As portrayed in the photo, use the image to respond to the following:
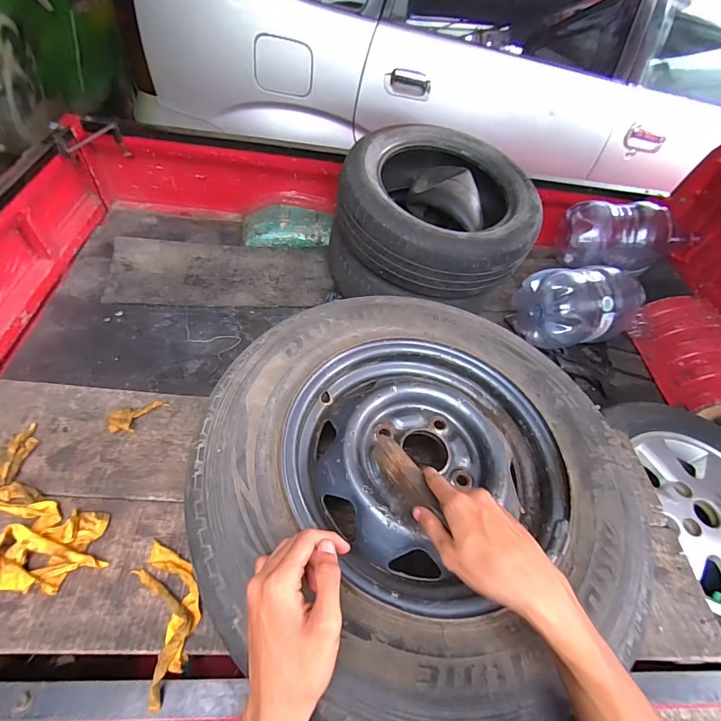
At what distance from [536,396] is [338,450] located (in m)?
0.294

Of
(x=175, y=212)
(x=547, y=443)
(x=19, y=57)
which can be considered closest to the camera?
(x=547, y=443)

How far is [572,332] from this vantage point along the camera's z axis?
109.4 centimetres

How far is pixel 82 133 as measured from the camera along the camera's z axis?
46.10 inches

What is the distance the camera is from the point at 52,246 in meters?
1.124

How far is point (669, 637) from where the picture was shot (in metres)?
0.516

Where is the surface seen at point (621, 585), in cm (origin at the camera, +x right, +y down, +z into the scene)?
(26.8, 23.0, 39.0)

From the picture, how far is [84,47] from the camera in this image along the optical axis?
6.246ft

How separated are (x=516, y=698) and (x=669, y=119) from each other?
1.940 meters

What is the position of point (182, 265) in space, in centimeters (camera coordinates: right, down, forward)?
(-57.4, -30.7, 122.8)

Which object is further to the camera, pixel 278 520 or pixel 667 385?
pixel 667 385

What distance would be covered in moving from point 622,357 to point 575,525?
1.032 m

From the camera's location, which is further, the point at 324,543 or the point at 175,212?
the point at 175,212

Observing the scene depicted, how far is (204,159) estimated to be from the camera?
131.4 centimetres

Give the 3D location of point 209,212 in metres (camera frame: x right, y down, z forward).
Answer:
(-0.574, -0.563, 1.448)

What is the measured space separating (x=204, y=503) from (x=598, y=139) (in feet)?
6.109

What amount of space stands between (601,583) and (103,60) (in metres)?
2.960

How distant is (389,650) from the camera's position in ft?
1.105

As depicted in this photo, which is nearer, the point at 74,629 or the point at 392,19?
the point at 74,629

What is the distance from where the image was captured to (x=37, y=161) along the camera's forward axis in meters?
1.034

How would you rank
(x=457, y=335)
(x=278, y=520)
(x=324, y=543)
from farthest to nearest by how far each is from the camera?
(x=457, y=335) > (x=278, y=520) > (x=324, y=543)

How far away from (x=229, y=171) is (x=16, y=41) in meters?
1.120

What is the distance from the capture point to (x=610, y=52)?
1.747m
